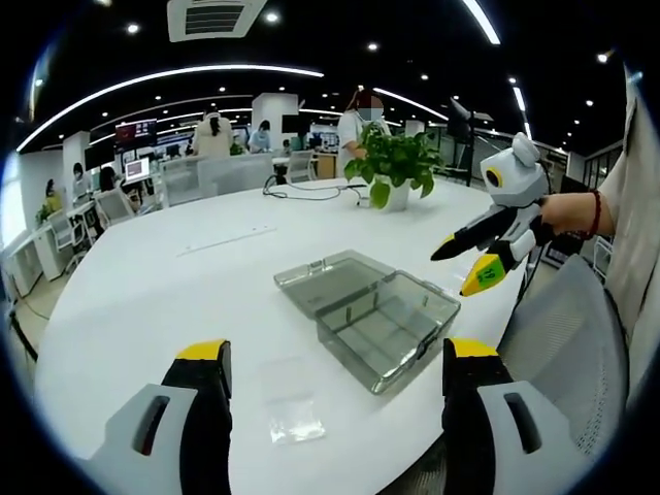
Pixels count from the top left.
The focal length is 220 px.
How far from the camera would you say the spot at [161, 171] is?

Close to 122.4cm.

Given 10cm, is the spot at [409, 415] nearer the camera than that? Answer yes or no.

no

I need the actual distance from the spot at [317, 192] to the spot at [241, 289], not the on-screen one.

Just about 64.2cm.

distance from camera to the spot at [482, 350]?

Depth: 7.9cm.

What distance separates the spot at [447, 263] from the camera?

Depth: 35.9cm.

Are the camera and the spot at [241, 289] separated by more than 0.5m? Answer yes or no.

no

